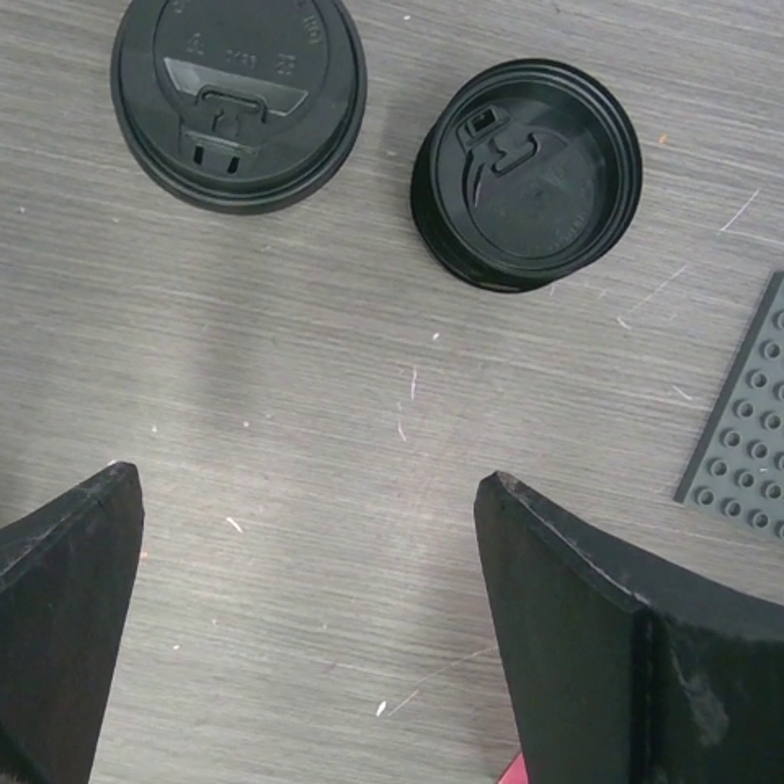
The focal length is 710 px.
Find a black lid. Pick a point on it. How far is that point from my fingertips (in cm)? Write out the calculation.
Where the fingertips would meet: at (307, 486), depth ≈ 14.9 cm
Black lid: at (530, 162), depth ≈ 30.7 cm
Forward = object depth − fingertip depth = 30.7 − 14.9 = 15.8 cm
Right of the fingertips ≈ 9.4 cm
Down from the fingertips ≈ -12.2 cm
Straight-line distance = √(forward² + right² + down²) = √(15.8² + 9.4² + (-12.2)²) = 22.1 cm
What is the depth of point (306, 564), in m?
0.358
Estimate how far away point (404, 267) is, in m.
0.347
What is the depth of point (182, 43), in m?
0.236
